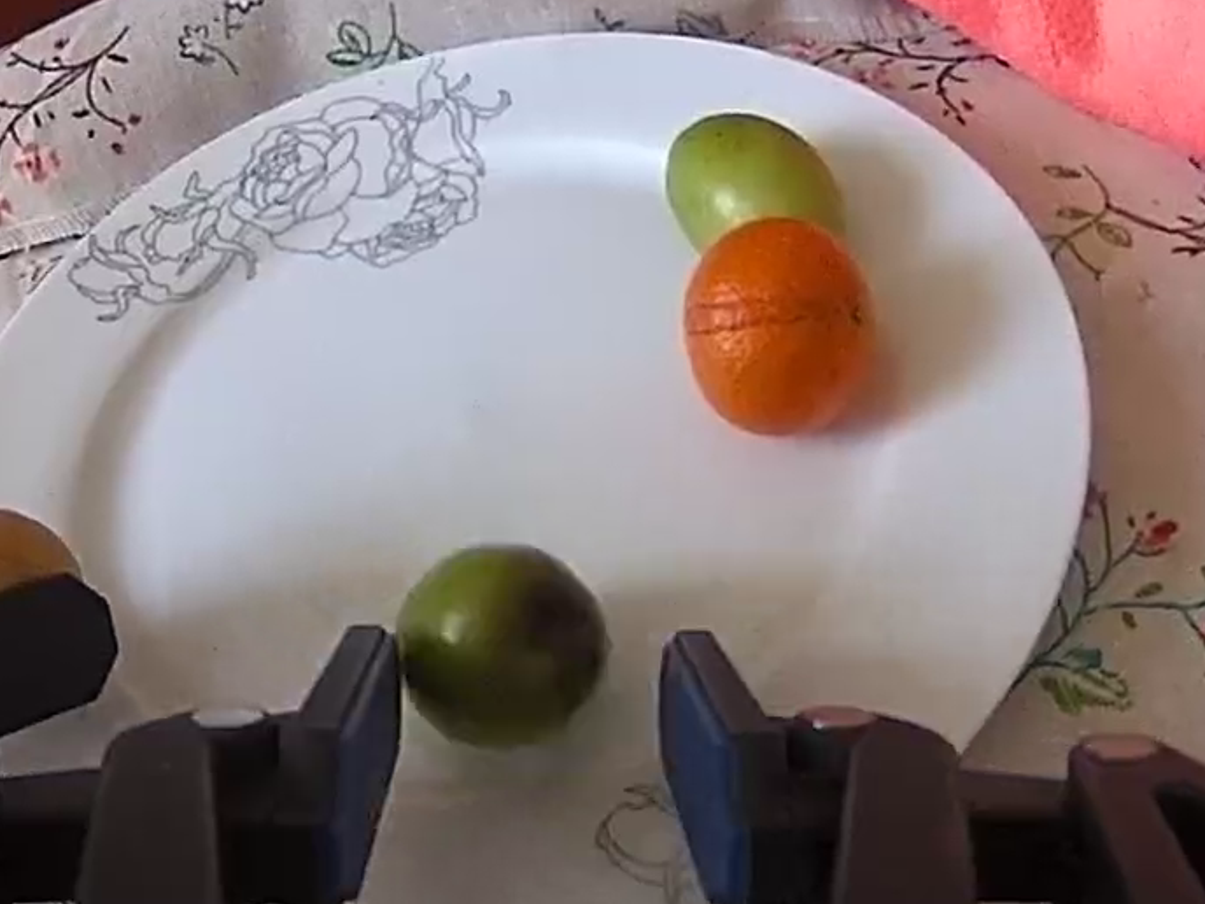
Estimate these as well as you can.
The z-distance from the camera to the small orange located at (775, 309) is 7.4in.
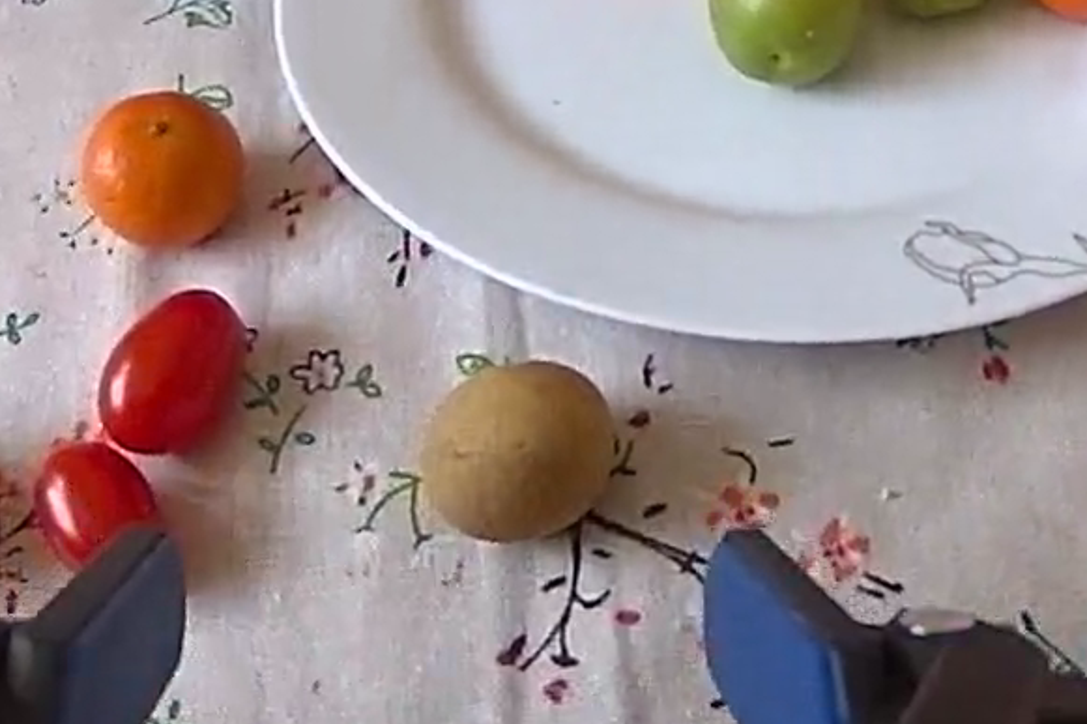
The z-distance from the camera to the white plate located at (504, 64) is 10.7in.
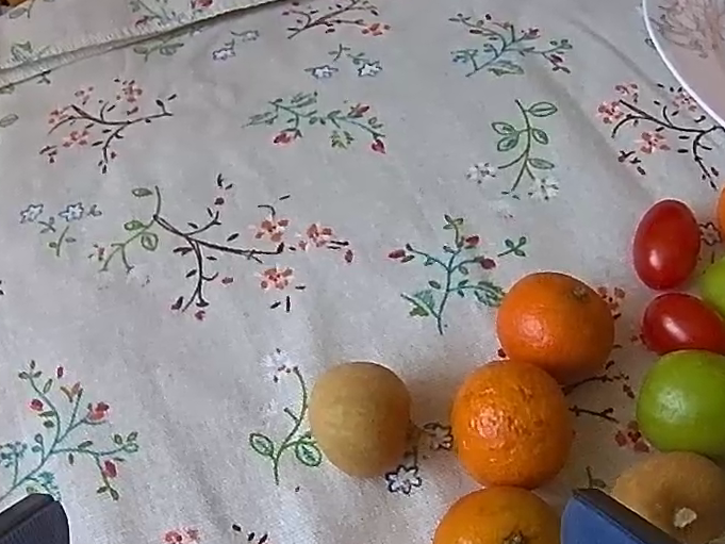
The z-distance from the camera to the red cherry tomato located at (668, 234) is 8.6in.
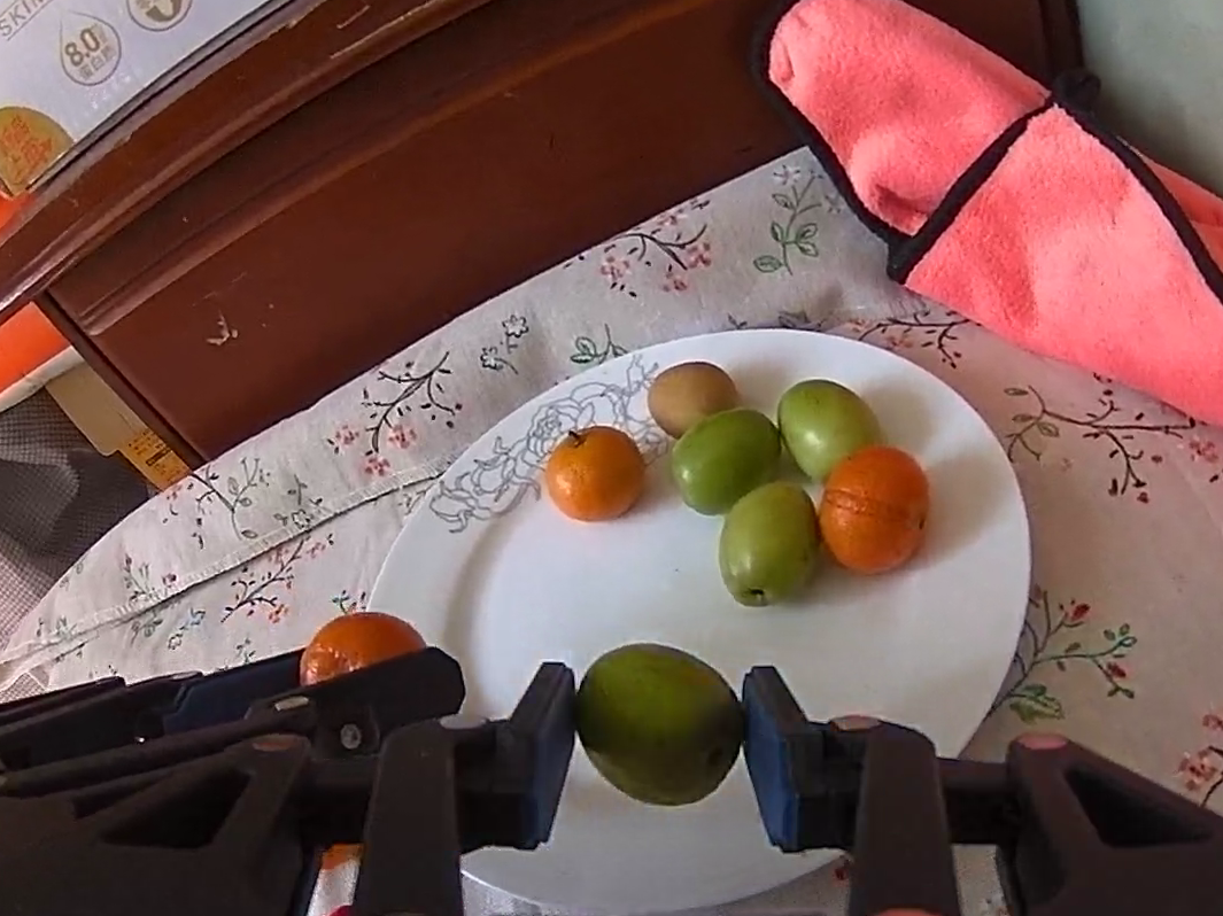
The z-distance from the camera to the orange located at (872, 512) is 8.3in.
